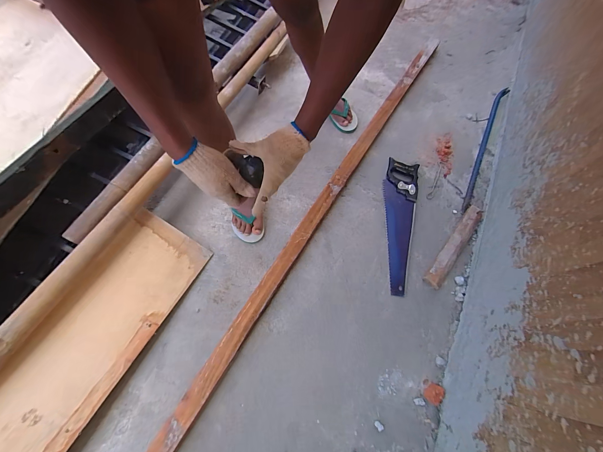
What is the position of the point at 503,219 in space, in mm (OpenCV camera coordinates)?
(638, -22, 838)

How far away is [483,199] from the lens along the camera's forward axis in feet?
3.459

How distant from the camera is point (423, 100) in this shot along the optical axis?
126.9cm

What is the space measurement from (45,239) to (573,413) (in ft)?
4.123

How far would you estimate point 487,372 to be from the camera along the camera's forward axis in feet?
1.948

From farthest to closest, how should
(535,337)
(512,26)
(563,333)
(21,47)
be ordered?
(512,26)
(21,47)
(535,337)
(563,333)

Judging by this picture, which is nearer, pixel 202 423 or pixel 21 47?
pixel 202 423

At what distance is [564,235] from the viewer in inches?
23.17

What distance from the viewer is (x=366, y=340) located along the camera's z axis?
791 mm

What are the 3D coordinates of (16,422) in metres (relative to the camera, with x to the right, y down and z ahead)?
(-0.645, 0.445, 0.599)

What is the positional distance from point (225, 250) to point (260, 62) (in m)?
0.812

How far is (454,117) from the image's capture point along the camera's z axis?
48.63 inches

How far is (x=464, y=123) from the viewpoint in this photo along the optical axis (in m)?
1.238

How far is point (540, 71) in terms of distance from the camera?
40.86 inches

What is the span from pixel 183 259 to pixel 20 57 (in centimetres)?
89.6

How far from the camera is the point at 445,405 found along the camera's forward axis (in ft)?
2.278

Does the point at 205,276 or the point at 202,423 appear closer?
the point at 202,423

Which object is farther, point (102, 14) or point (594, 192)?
point (594, 192)

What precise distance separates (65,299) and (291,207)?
704 mm

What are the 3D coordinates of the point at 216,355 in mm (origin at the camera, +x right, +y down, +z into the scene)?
(-239, 364, 742)

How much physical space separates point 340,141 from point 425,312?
754 mm

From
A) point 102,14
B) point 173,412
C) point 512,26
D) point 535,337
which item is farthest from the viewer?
point 512,26

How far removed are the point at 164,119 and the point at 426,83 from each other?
133.6cm
